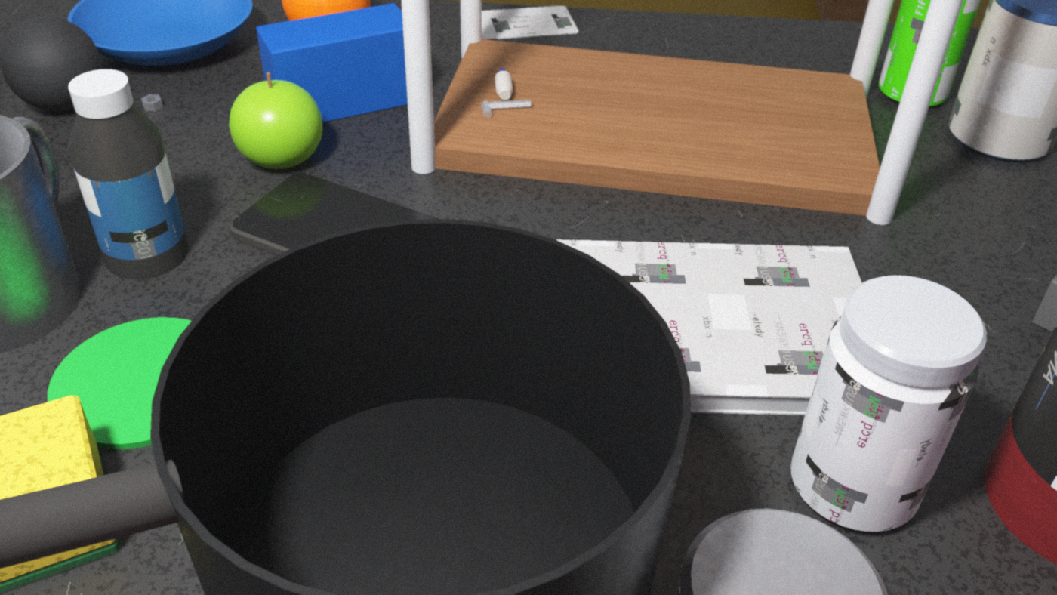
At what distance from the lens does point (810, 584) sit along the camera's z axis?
40.4 centimetres

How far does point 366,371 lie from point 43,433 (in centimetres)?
14.8

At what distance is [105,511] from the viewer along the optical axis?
326 millimetres

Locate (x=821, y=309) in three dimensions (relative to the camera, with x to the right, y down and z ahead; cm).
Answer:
(16.7, 0.7, 56.5)

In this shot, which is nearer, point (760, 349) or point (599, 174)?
point (760, 349)

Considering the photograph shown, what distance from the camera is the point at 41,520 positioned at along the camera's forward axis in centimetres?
31.6

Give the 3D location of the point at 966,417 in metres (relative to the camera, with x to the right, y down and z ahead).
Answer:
(0.231, 0.063, 0.524)

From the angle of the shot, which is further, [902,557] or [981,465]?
[981,465]

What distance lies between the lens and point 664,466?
0.409 m

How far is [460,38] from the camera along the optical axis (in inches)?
33.14

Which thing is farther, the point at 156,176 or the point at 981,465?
the point at 156,176

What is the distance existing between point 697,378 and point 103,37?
57.6 cm

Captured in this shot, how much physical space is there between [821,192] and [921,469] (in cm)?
26.4

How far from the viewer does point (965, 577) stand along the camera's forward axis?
449mm

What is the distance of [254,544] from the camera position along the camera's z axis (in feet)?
1.470

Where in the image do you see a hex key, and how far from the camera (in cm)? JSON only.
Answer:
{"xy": [503, 106], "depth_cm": 71.8}

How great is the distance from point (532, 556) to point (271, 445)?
0.444 feet

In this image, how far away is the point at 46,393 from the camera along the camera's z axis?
0.520 metres
